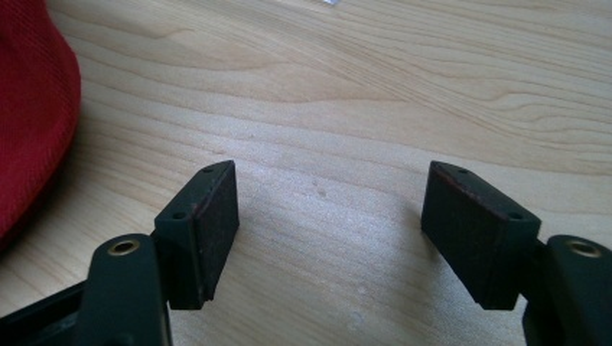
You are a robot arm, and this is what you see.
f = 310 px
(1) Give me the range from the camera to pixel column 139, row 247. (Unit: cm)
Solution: approx. 6.0 cm
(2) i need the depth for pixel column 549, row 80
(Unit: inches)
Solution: approx. 5.5 in
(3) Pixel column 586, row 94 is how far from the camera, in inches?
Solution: approx. 5.4 in
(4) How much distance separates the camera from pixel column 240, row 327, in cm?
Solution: approx. 9.2 cm
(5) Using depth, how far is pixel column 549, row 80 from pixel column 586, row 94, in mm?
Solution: approx. 16 mm
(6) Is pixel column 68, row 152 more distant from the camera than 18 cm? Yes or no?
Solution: no
